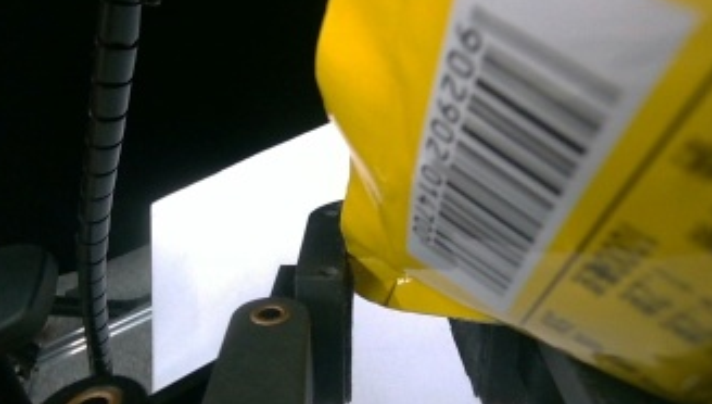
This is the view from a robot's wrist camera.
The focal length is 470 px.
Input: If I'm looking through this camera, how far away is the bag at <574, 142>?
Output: About 4.4 centimeters.
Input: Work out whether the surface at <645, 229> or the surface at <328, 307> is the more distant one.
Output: It would be the surface at <328, 307>.
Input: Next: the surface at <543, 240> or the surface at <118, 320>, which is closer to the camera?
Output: Closer: the surface at <543, 240>
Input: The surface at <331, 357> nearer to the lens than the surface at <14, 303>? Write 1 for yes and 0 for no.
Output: 1
